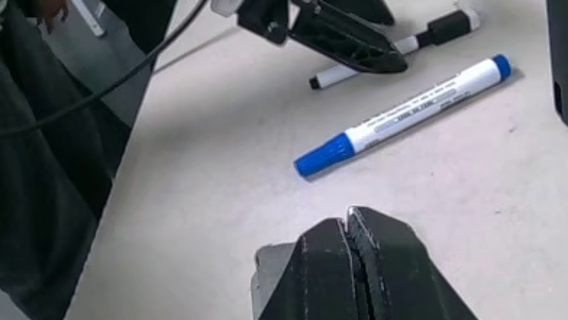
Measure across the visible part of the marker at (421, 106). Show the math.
True size ≈ 12.1 cm
Edge pixels: (298, 169), (509, 63)
Size in the image = √((509 − 298)² + (169 − 63)²) = 236 px
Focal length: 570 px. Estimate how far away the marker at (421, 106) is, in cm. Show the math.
Depth = focal length × true size ÷ size in the image = 570 × 12.1 ÷ 236 = 29.2 cm
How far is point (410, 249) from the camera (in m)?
0.078
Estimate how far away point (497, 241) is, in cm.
23.0
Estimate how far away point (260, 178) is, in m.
0.305
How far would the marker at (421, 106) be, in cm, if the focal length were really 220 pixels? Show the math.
Depth = focal length × true size ÷ size in the image = 220 × 12.1 ÷ 236 = 11.3 cm
